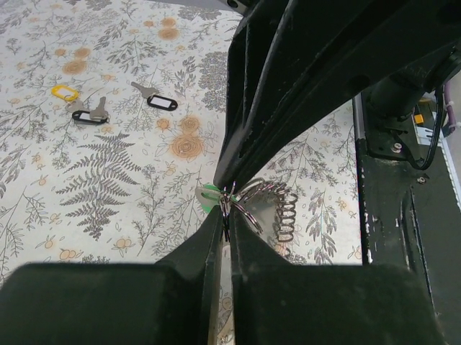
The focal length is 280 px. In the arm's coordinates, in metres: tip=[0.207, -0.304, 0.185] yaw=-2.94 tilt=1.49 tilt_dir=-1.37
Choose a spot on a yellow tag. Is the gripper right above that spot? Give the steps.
Yellow tag: pixel (63, 93)
Where the gripper would land: (225, 211)
Error right in the picture: about -0.253 m
Error up in the picture: about 0.284 m
Picture right, in the arm's axes = (cos(yaw), sin(yaw)) = (cos(-2.94), sin(-2.94)) = (-0.980, -0.200)
Picture up, in the arm's axes = (-sin(yaw), cos(yaw)) = (0.200, -0.980)
Move = error right * picture right + error up * picture up = -0.253 * (-0.980, -0.200) + 0.284 * (0.200, -0.980) = (0.305, -0.228) m
Target = tip + move = (0.207, -0.304) + (0.305, -0.228) = (0.512, -0.532) m
Distance to move = sqrt(0.305^2 + (-0.228)^2) = 0.381 m
Lined up (within 0.02 m)? 0.381 >= 0.02, so no
